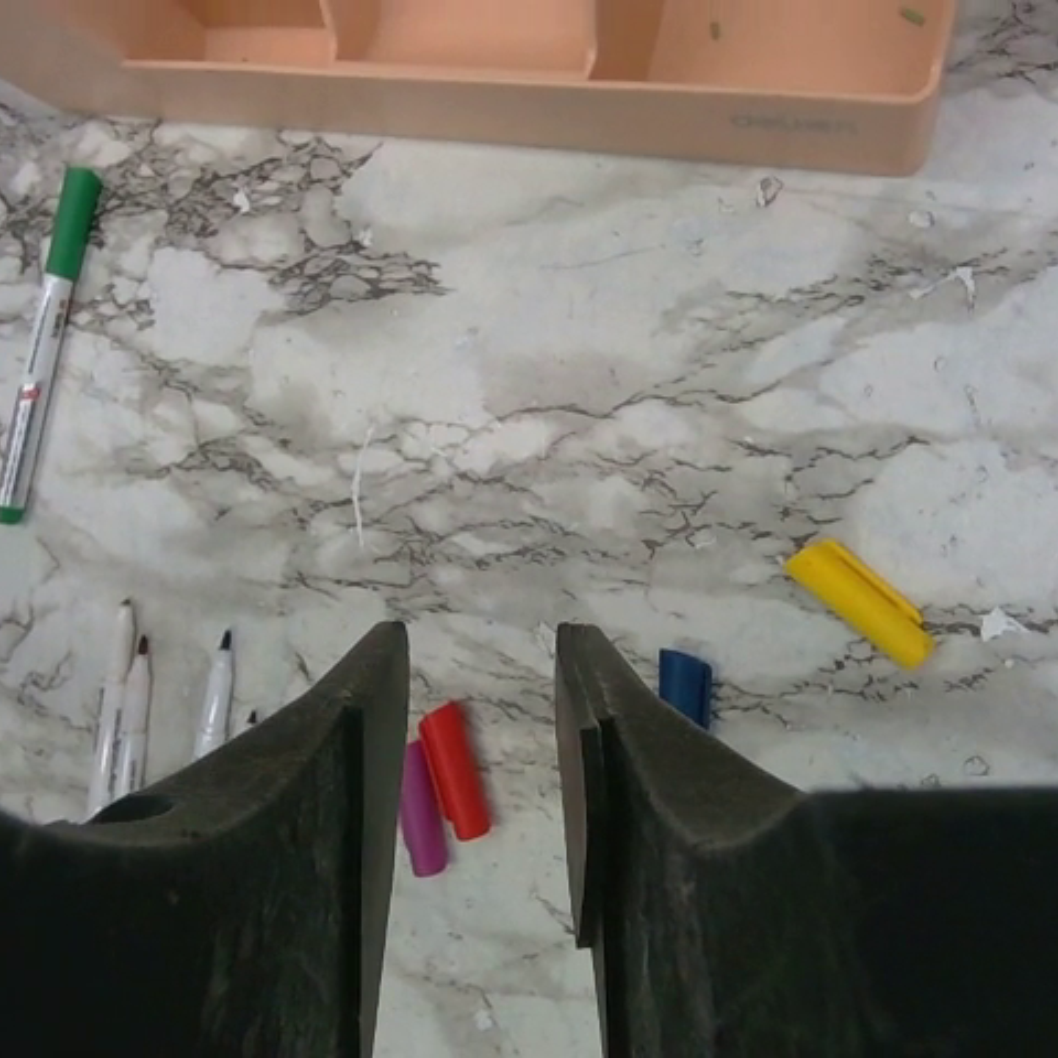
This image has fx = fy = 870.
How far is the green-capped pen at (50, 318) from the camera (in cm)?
33.7
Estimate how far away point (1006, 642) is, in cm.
22.0
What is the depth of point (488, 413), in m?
0.274
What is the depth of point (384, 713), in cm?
11.6
